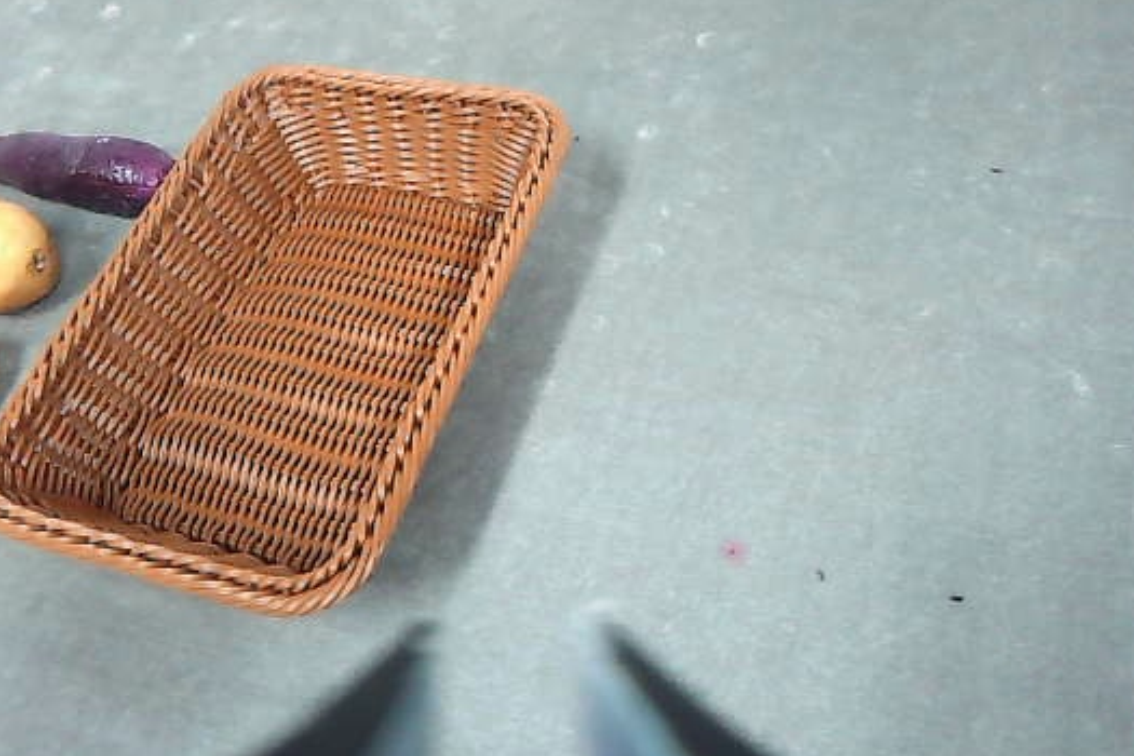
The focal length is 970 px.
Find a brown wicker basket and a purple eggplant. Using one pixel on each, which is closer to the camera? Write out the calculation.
Brown wicker basket: pixel (219, 430), depth ≈ 46.9 cm
Purple eggplant: pixel (104, 173), depth ≈ 54.2 cm
Depths: 46.9 < 54.2
Answer: brown wicker basket
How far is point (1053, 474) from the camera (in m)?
0.415
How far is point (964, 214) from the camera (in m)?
0.490
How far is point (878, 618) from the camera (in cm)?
39.4
